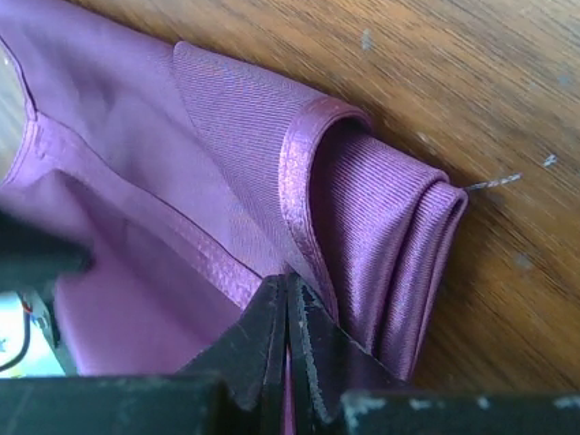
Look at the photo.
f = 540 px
Answer this for the image: the point at (x=204, y=188) closer to the camera than the point at (x=299, y=297)?
Answer:
Nope.
How far does the point at (x=519, y=123) lie from the point of view of this shot?
Answer:
In camera coordinates, the point at (x=519, y=123) has a depth of 8.8 cm.
Camera-to-point at (x=524, y=362) range?
Answer:
The z-distance from the camera to the point at (x=524, y=362) is 10.4 cm.
The point at (x=122, y=102) farther than the point at (x=284, y=124) by?
Answer:
Relative to the camera, the point at (x=122, y=102) is deeper than the point at (x=284, y=124) by 8.3 cm.
